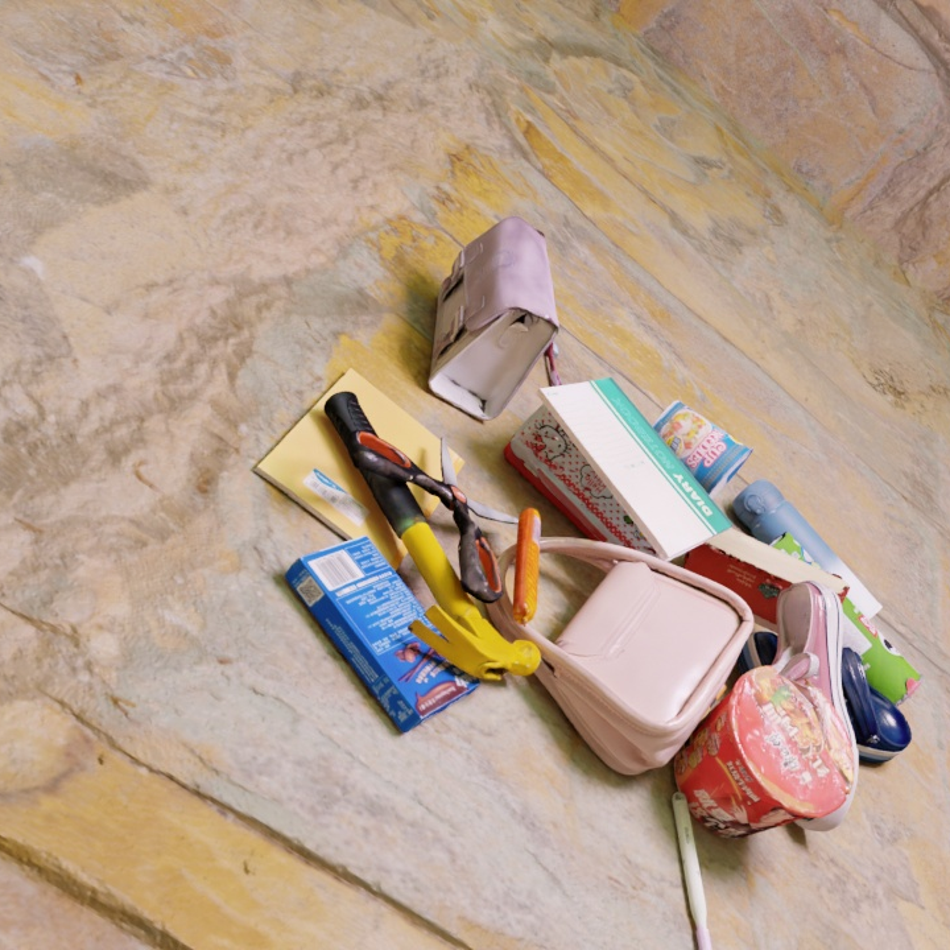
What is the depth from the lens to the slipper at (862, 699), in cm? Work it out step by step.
Edge pixels: (755, 631), (909, 745)
Physical size parallel to the image plane ~ 20.3 cm
Apparent size = sqrt((909 - 755)**2 + (745 - 631)**2) = 192 px
Focal length ~ 1210 px
Distance = focal length * physical size / apparent size = 1210 * 20.3 / 192 = 127.9 cm
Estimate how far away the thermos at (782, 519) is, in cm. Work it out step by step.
Edge pixels: (747, 485), (868, 617)
Physical size parallel to the image plane ~ 22.1 cm
Apparent size = sqrt((868 - 747)**2 + (617 - 485)**2) = 179 px
Distance = focal length * physical size / apparent size = 1210 * 22.1 / 179 = 149.4 cm
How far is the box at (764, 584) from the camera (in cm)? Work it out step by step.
Edge pixels: (721, 533), (842, 592)
Physical size parallel to the image plane ~ 14.4 cm
Apparent size = sqrt((842 - 721)**2 + (592 - 533)**2) = 135 px
Distance = focal length * physical size / apparent size = 1210 * 14.4 / 135 = 129.1 cm
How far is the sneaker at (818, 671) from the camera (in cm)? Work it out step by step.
Edge pixels: (800, 583), (829, 830)
Physical size parallel to the image plane ~ 24.0 cm
Apparent size = sqrt((829 - 800)**2 + (830 - 583)**2) = 249 px
Distance = focal length * physical size / apparent size = 1210 * 24.0 / 249 = 116.6 cm
